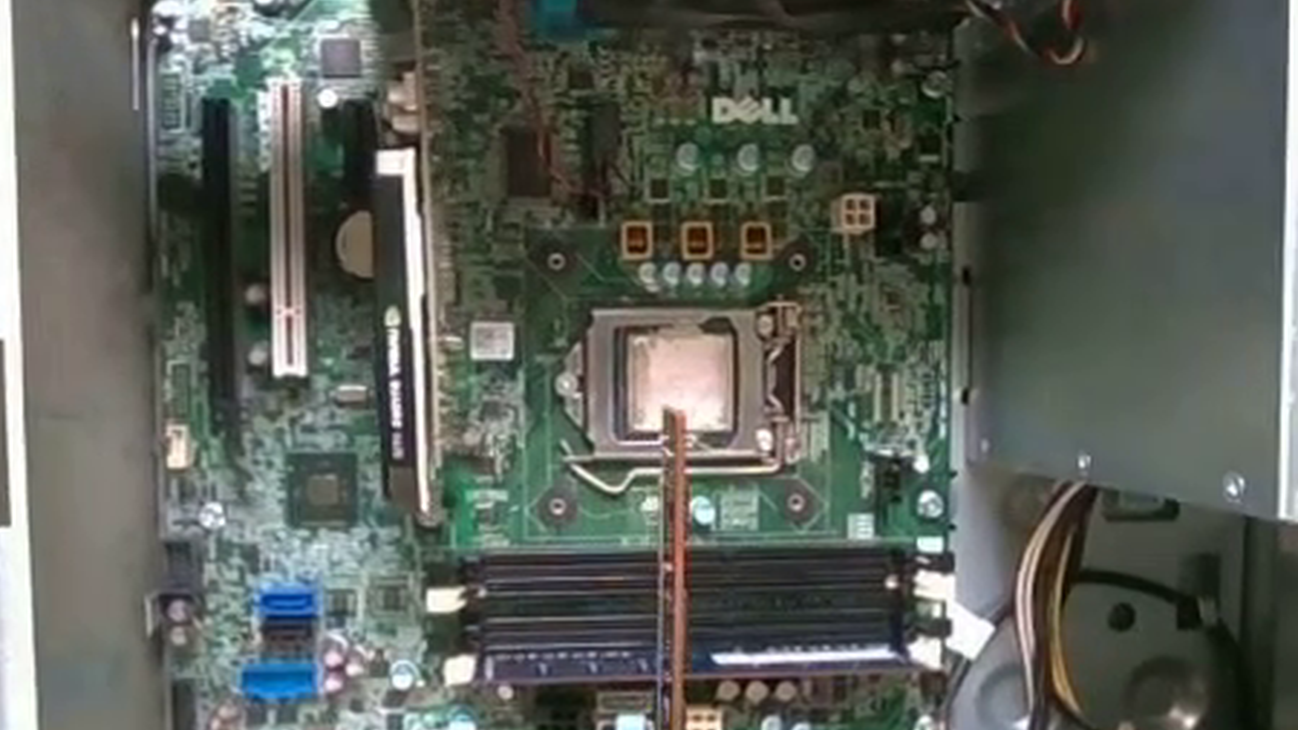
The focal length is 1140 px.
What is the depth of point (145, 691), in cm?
33.3
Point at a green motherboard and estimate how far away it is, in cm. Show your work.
Location: (696, 223)
Opposite edges: (160, 369), (947, 369)
Size in pixels = 947 - 160 = 787 px
Real size: about 24.4 cm
Distance from the camera = focal length * real size / size in pixels = 1140 * 24.4 / 787 = 35.3 cm
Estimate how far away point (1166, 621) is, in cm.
38.2
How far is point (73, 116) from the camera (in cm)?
28.9
